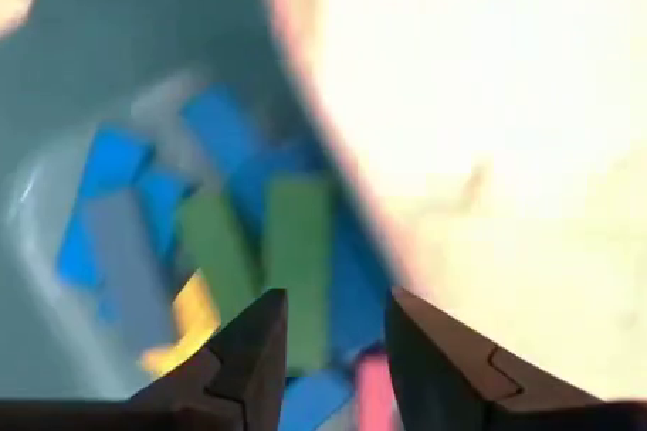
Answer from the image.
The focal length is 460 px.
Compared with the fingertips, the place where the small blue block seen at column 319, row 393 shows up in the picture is lower.
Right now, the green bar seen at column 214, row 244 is 0.112 m from the gripper tips.
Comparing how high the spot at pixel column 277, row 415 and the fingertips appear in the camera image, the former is lower.
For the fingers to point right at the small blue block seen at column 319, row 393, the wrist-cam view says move down.
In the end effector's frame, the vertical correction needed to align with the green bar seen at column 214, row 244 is 0.026 m down.
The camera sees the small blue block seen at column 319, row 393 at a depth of 0.219 m.
